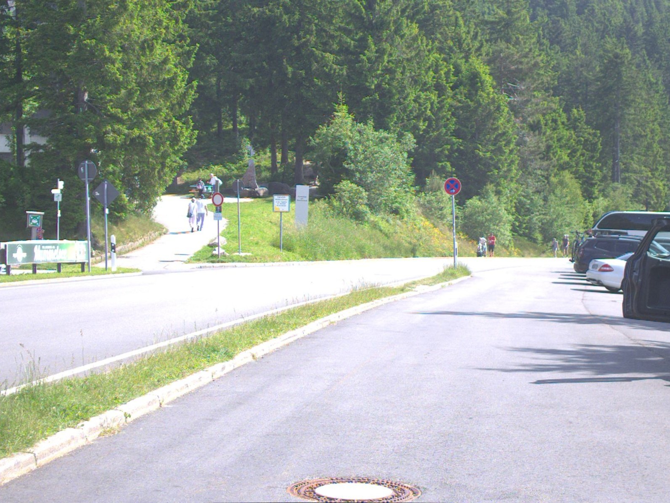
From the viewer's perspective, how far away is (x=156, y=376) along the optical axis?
42.3 feet

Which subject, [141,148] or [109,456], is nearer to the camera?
[109,456]

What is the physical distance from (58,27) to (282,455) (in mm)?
51720

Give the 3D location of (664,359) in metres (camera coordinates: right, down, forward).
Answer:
(3.85, 1.25, 16.82)

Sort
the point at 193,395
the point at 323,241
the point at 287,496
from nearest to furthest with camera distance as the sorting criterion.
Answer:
1. the point at 287,496
2. the point at 193,395
3. the point at 323,241

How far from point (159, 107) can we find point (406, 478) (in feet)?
170

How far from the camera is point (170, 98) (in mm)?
60411

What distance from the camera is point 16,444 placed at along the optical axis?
8745mm

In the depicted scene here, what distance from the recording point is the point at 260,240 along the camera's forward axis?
6648 cm

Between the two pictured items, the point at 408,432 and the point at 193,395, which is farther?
the point at 193,395

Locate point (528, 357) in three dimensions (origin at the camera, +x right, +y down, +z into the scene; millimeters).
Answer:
(2253, 1225, 16773)

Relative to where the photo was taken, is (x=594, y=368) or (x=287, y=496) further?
(x=594, y=368)

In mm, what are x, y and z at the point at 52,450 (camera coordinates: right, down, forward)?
(-1764, 1235, 8959)

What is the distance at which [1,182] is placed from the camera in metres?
60.7

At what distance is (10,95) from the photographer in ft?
231

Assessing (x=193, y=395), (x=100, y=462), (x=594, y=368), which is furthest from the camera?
(x=594, y=368)

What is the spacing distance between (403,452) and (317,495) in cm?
144

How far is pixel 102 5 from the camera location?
61.0 meters

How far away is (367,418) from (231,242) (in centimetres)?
5219

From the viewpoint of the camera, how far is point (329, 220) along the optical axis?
79492 millimetres

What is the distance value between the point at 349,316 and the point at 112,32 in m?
36.6

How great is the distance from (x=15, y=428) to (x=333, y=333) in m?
10.9

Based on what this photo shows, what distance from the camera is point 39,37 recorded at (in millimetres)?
71449
